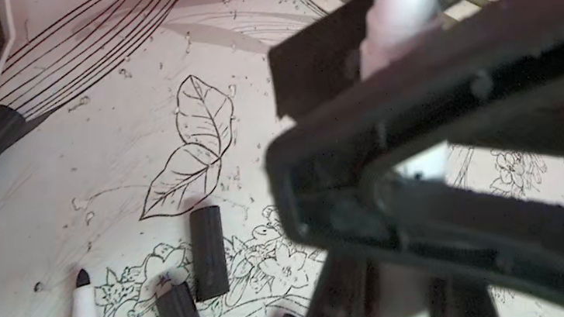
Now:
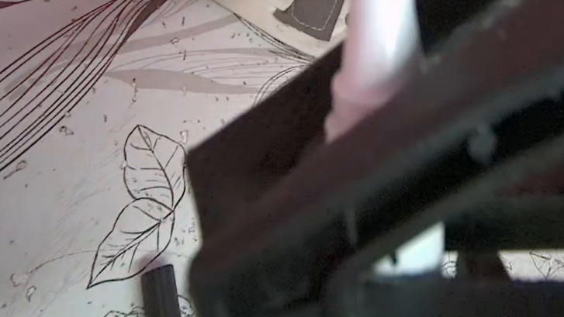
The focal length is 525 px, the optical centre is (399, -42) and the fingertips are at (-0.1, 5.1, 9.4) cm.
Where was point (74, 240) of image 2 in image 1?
[129, 174]
